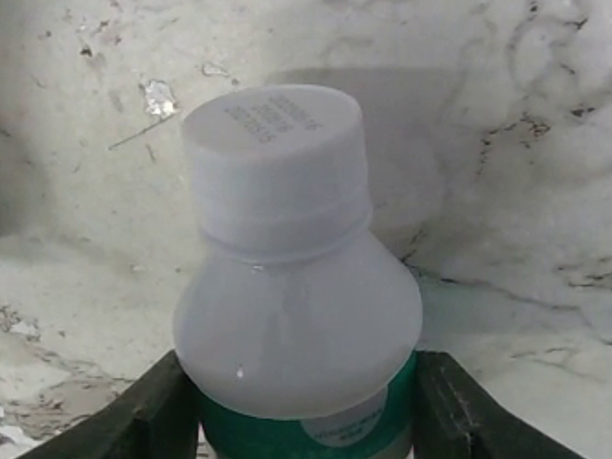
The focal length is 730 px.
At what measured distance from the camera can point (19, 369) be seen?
0.196 m

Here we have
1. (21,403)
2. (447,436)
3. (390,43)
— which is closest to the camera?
(447,436)

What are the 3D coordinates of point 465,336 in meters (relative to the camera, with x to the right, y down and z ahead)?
(0.036, 0.024, 0.158)

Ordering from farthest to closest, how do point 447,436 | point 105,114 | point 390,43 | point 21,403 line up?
1. point 21,403
2. point 105,114
3. point 390,43
4. point 447,436

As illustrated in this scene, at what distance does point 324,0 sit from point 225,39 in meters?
0.020

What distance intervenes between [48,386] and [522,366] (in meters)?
0.125

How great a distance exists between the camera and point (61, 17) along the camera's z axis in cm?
14.0

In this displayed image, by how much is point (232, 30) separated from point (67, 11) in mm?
32

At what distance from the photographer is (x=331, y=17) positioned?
0.129 meters

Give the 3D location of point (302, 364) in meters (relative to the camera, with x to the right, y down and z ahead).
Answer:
(-0.001, 0.022, 0.116)

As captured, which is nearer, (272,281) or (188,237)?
(272,281)

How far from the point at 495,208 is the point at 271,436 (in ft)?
0.201

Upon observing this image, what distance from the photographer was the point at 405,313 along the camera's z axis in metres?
0.124

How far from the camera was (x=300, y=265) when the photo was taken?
0.373 ft

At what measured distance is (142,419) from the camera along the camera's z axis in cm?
10.3

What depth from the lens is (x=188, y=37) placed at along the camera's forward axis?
0.449 feet

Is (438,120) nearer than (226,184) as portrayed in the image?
No

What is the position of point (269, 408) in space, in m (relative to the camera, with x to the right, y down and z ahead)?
(-0.006, 0.030, 0.119)

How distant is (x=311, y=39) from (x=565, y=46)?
4.4cm

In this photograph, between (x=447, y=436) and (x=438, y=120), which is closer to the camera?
(x=447, y=436)

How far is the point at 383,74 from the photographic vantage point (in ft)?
0.433

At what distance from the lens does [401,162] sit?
0.140 metres

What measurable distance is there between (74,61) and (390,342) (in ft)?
0.268
